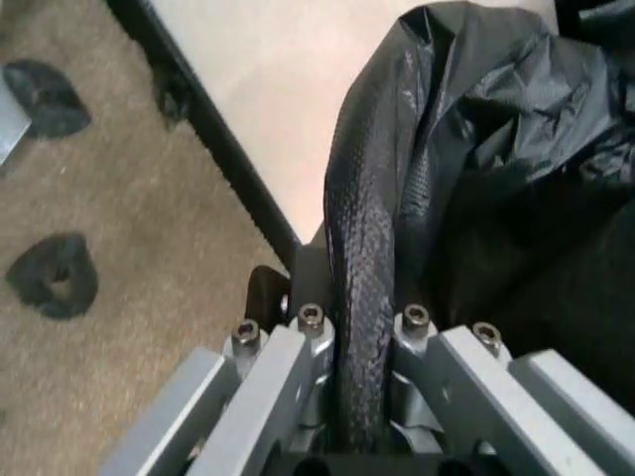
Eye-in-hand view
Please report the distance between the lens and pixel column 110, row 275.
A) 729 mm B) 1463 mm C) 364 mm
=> C
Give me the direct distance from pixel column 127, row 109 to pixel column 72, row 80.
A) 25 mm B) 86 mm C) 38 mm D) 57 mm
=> D
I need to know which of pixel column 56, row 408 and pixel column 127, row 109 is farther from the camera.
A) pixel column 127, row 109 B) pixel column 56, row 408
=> A
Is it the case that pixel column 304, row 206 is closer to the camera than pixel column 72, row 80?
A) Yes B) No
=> B
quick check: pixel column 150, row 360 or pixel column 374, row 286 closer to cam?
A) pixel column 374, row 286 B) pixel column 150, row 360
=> A
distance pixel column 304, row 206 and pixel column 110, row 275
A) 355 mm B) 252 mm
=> B
